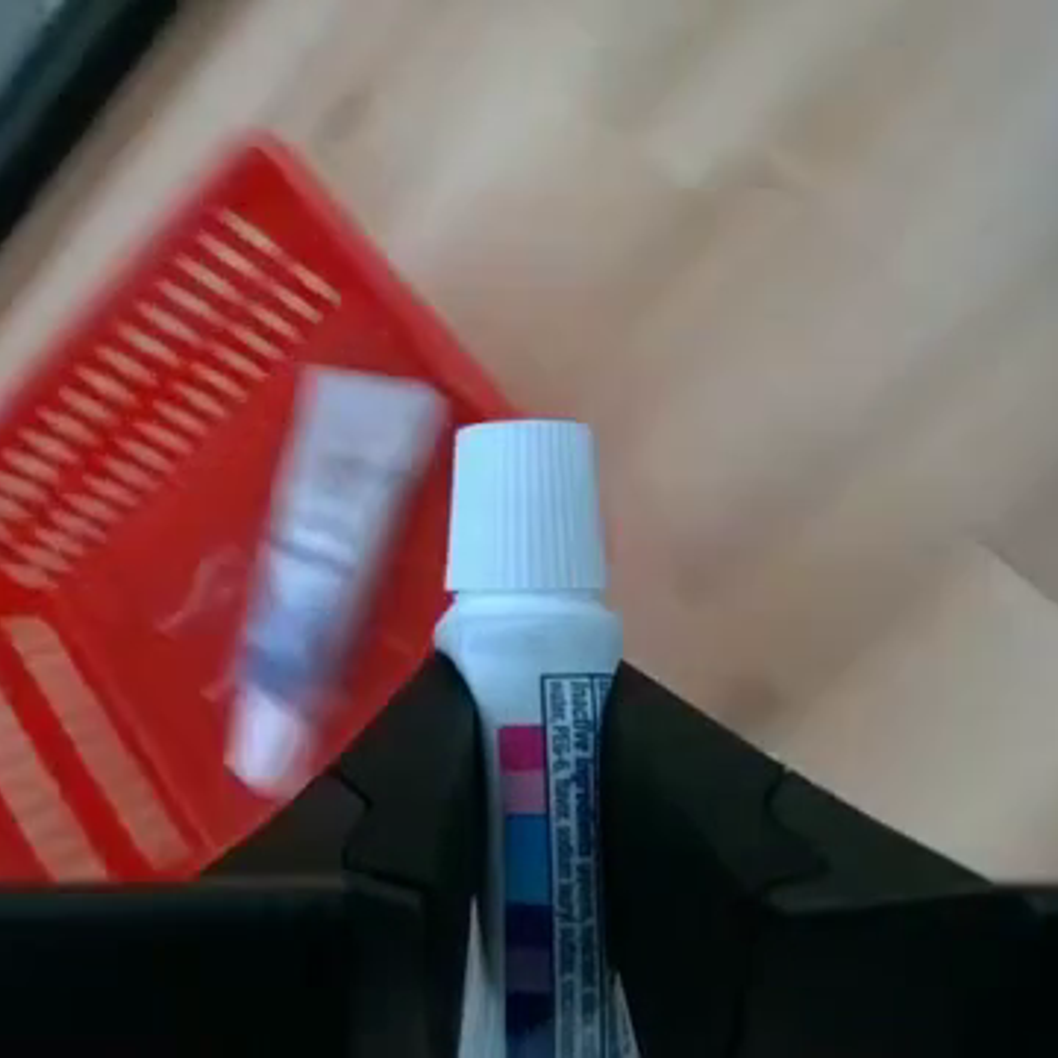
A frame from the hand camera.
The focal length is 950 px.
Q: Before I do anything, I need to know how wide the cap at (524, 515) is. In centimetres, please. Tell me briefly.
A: The breadth of the cap at (524, 515) is about 1.6 cm.
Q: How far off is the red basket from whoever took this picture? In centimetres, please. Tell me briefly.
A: The red basket appears at a camera distance of 26.3 cm.
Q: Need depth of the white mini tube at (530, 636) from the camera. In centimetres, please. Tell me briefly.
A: The white mini tube at (530, 636) has a depth from the camera of 9.5 cm.
